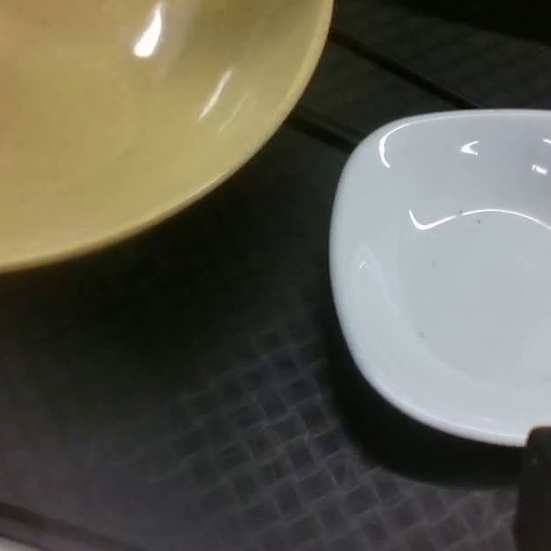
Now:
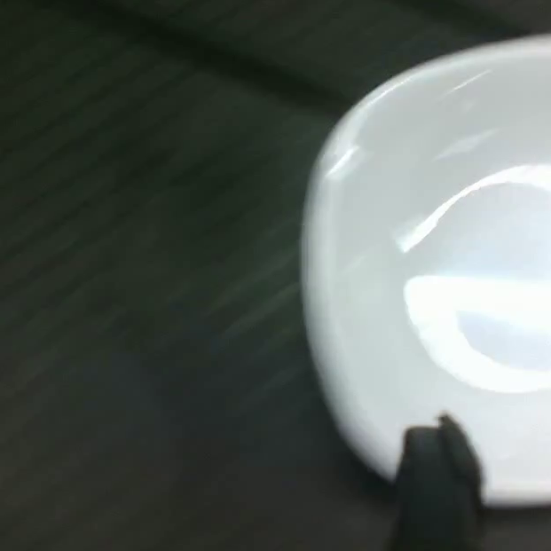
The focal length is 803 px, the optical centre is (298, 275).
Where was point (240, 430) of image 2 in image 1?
[254, 386]
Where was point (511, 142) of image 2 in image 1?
[509, 186]
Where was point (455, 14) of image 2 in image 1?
[470, 94]
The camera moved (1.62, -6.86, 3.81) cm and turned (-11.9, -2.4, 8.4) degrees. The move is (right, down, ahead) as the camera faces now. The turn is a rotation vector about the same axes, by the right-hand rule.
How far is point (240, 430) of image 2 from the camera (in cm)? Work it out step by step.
In image 1: (254, 386)
Lens distortion: small
Without the rotation = (254, 386) rotated by (11.9, 2.4, -8.4) degrees = (292, 222)
Disparity in y = 222 - 430 = -208 px
Pixels from centre = 222 - 275 = -53 px
Depth = (focal length * move down - pixels from centre * move ahead) / disparity = (803 * (-6.86) - (-53) * 3.81) / (-208) = (-5508.58 - (-201.93)) / (-208) = -5306.65 / (-208) = 25.5 cm
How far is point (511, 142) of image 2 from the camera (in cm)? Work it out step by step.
In image 1: (509, 186)
Lens distortion: small
Without the rotation = (509, 186) rotated by (11.9, 2.4, -8.4) degrees = (528, -26)
Disparity in y = -26 - 142 = -168 px
Pixels from centre = -26 - 275 = -301 px
Depth = (focal length * move down - pixels from centre * move ahead) / disparity = (803 * (-6.86) - (-301) * 3.81) / (-168) = (-5508.58 - (-1146.81)) / (-168) = -4361.77 / (-168) = 26.0 cm
